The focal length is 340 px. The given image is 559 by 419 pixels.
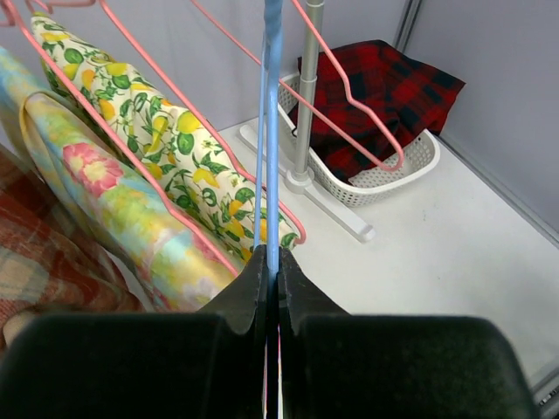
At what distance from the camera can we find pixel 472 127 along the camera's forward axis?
2.563ft

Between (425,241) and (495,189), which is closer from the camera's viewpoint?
(425,241)

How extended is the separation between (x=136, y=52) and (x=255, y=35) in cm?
22.0

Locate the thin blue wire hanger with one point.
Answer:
(272, 131)

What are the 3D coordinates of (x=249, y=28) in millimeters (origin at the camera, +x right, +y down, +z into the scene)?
(-58, -341, 626)

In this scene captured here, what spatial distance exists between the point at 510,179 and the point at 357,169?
1.248 feet

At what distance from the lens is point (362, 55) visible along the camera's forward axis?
675 millimetres

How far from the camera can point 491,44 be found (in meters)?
0.67

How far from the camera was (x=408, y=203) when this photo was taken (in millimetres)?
678

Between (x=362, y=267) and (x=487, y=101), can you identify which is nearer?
(x=362, y=267)

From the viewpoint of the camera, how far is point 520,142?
2.298ft

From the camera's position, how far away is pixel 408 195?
27.15 inches

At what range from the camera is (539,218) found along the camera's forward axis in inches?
26.68

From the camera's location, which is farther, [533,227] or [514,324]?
[533,227]

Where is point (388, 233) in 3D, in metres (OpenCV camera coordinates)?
(0.202, 0.039, 0.640)

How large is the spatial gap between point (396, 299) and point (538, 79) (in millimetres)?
486

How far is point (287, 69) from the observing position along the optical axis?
0.74 m

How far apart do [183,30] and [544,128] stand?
692 mm
